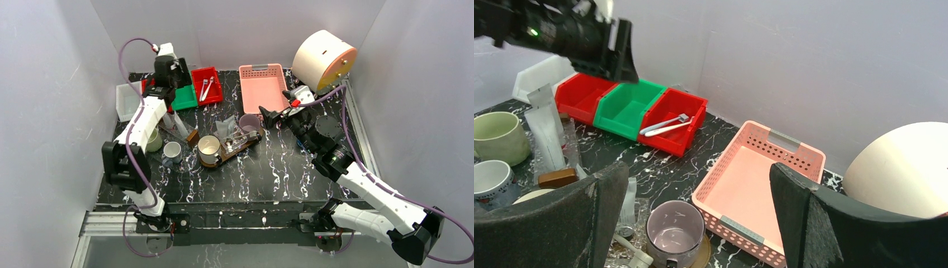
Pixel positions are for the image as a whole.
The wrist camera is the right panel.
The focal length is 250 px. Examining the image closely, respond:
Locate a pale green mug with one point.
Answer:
(495, 136)

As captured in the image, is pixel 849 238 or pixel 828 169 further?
pixel 828 169

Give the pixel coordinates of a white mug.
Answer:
(486, 179)

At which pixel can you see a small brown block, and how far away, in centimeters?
[557, 178], 44.1 centimeters

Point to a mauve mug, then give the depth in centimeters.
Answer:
[674, 233], 44.0 centimeters

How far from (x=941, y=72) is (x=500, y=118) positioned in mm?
880

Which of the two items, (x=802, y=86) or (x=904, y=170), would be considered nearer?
(x=904, y=170)

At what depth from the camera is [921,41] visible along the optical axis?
469mm

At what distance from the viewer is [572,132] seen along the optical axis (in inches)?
21.38

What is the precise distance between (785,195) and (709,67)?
25.29 inches

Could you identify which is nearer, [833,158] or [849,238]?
[849,238]

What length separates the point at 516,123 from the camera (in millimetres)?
517

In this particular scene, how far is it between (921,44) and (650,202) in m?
0.61

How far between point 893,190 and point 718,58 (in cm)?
50.1

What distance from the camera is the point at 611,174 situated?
4.82 inches

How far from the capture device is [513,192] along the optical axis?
0.43 m

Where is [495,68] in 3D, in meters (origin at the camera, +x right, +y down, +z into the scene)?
(-0.547, -0.168, 0.635)

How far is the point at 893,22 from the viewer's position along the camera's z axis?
474mm

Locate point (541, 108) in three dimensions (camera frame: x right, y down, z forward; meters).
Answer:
(-0.288, -0.043, 0.424)

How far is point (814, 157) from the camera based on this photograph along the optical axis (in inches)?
24.02

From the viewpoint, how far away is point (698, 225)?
0.40 meters
